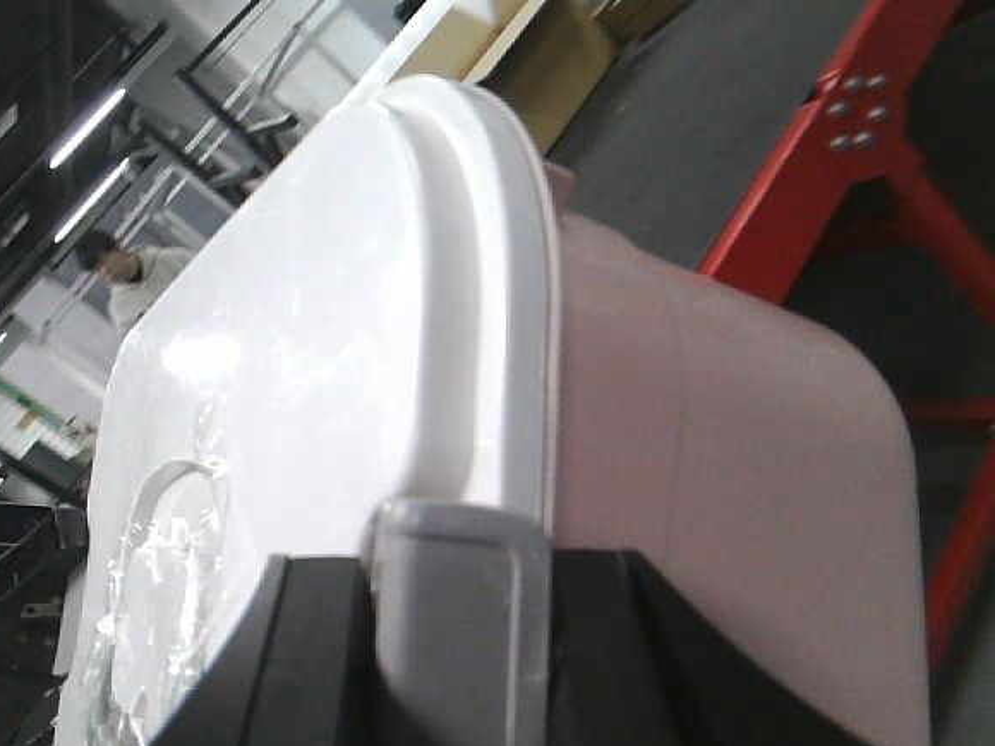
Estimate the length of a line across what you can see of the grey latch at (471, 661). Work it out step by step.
Actual size ~ 1.9 cm
Edges: (378, 661), (548, 661)
Size in pixels = 548 - 378 = 170 px
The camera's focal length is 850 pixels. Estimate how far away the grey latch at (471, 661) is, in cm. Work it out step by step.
Distance = focal length * actual size / size in pixels = 850 * 1.9 / 170 = 9.5 cm
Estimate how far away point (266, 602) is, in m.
0.10
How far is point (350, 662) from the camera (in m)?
0.09
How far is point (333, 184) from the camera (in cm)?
17.9
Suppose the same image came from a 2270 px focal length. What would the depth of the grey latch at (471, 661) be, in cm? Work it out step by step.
Distance = focal length * actual size / size in pixels = 2270 * 1.9 / 170 = 25.4 cm
